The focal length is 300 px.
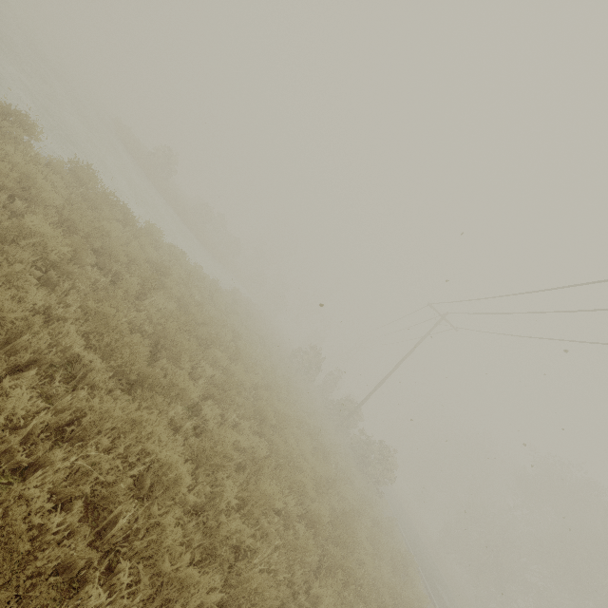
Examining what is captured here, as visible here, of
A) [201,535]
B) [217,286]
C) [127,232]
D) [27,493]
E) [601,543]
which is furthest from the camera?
[601,543]

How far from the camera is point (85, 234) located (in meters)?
6.29

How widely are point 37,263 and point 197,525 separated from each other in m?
4.21

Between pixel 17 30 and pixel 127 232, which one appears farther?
pixel 17 30

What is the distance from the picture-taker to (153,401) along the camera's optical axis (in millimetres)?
4555

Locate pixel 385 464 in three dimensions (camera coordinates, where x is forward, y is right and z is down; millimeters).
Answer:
(18859, 5039, 9931)

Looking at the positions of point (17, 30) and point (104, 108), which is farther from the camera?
point (104, 108)

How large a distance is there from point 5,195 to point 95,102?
2843 cm

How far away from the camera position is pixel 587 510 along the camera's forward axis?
25.7 m

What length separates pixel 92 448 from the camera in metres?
3.00

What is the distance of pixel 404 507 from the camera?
31922mm

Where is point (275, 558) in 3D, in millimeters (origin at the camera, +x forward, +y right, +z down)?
(4715, -449, 3941)

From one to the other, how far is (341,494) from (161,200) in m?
22.1

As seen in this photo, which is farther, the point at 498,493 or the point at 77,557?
the point at 498,493

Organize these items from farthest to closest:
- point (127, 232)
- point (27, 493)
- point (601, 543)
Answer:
point (601, 543) > point (127, 232) > point (27, 493)

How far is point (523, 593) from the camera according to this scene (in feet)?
81.7

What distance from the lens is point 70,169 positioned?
8273 millimetres

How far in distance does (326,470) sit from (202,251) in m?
19.7

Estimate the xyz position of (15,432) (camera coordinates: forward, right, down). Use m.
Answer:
(2.72, -2.58, 1.15)

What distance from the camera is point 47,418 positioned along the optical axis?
2.84 metres
